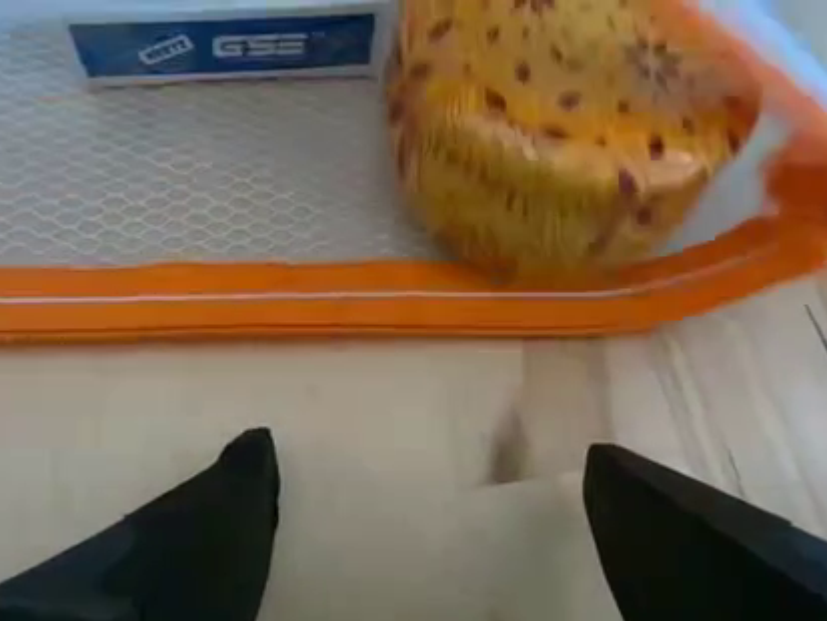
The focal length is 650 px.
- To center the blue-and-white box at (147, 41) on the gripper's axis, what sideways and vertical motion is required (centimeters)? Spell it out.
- Left: six centimetres, then up: seven centimetres
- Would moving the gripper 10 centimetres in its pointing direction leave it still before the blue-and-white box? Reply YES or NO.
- NO
